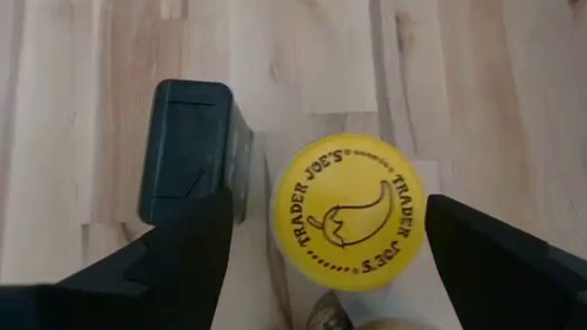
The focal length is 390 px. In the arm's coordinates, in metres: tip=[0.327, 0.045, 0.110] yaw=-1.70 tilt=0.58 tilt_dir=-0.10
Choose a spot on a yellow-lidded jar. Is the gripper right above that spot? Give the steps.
Yellow-lidded jar: at (350, 209)
Spot straight below the gripper: (331, 209)
Error right in the image ~ 0.005 m
Error up in the image ~ 0.000 m
Image right, in the arm's axes = (cos(yaw), sin(yaw)) = (cos(-1.70), sin(-1.70)) = (-0.129, -0.992)
Image up, in the arm's axes = (-sin(yaw), cos(yaw)) = (0.992, -0.129)
Move = error right * image right + error up * image up = 0.005 * (-0.129, -0.992) + 0.000 * (0.992, -0.129) = (-0.001, -0.005) m
Target = tip + move = (0.327, 0.045) + (-0.001, -0.005) = (0.326, 0.040) m
Length of the move = sqrt((-0.001)**2 + (-0.005)**2) = 0.005 m
Lined up (within 0.02 m)? 0.005 < 0.02, so yes
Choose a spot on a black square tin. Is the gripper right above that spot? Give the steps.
Black square tin: at (190, 146)
Spot straight below the gripper: (331, 209)
Error right in the image ~ -0.053 m
Error up in the image ~ 0.024 m
Image right, in the arm's axes = (cos(yaw), sin(yaw)) = (cos(-1.70), sin(-1.70)) = (-0.129, -0.992)
Image up, in the arm's axes = (-sin(yaw), cos(yaw)) = (0.992, -0.129)
Move = error right * image right + error up * image up = -0.053 * (-0.129, -0.992) + 0.024 * (0.992, -0.129) = (0.031, 0.049) m
Target = tip + move = (0.327, 0.045) + (0.031, 0.049) = (0.358, 0.094) m
Length of the move = sqrt(0.031**2 + 0.049**2) = 0.058 m
Lined up (within 0.02 m)? 0.058 >= 0.02, so no
